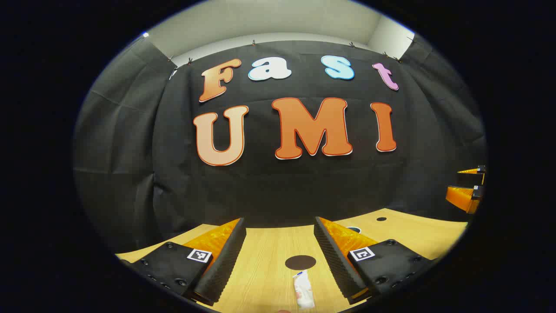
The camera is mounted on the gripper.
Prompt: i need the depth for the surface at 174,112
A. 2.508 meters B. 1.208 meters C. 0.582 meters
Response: C. 0.582 meters

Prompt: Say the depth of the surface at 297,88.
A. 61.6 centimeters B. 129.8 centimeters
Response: A. 61.6 centimeters

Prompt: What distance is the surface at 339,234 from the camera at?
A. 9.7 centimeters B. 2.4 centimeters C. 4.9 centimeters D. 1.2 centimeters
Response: A. 9.7 centimeters

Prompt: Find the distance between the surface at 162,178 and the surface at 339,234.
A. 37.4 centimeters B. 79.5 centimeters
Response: B. 79.5 centimeters

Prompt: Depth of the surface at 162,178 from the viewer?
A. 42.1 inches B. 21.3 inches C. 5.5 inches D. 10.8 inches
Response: B. 21.3 inches

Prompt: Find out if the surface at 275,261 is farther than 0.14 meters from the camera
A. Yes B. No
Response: A. Yes

